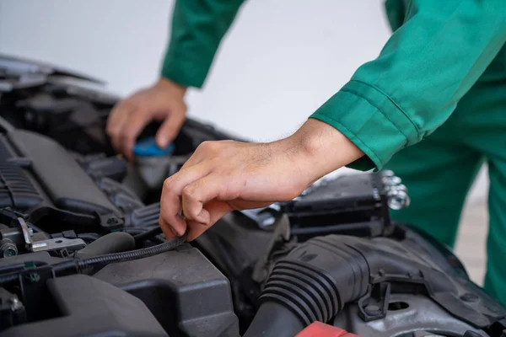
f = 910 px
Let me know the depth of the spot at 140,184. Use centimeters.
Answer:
Looks like 115.9 cm.
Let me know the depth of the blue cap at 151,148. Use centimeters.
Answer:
Looks like 118.5 cm.
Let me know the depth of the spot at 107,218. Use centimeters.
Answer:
Looks like 88.7 cm.
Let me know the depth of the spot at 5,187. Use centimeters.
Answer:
Looks like 89.7 cm.
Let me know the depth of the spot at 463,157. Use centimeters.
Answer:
Looks like 116.0 cm.
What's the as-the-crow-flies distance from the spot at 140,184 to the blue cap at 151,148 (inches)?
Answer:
Just about 2.1 in.
